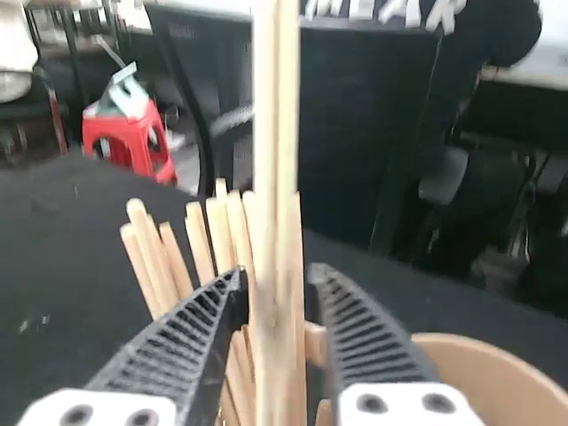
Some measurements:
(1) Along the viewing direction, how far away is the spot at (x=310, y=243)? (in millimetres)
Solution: approx. 449 mm
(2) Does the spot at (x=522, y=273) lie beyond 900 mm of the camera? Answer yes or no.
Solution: yes
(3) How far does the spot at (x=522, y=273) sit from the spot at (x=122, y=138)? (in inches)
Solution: approx. 57.3 in
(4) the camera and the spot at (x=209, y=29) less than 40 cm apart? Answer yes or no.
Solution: no
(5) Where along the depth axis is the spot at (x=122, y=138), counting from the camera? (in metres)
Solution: approx. 1.418 m
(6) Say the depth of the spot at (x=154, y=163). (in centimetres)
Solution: approx. 153.3 cm
